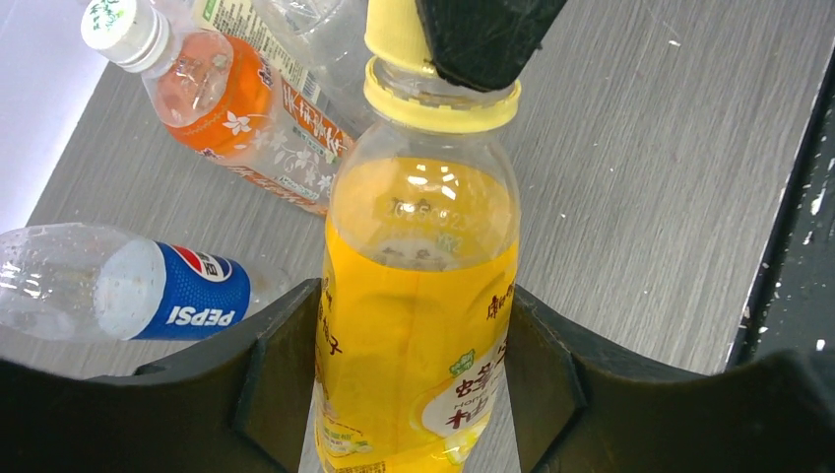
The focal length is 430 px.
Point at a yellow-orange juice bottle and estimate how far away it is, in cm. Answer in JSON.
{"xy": [421, 227], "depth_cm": 8.9}
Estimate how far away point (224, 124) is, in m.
0.218
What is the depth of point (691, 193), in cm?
29.8
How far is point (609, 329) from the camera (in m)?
0.295
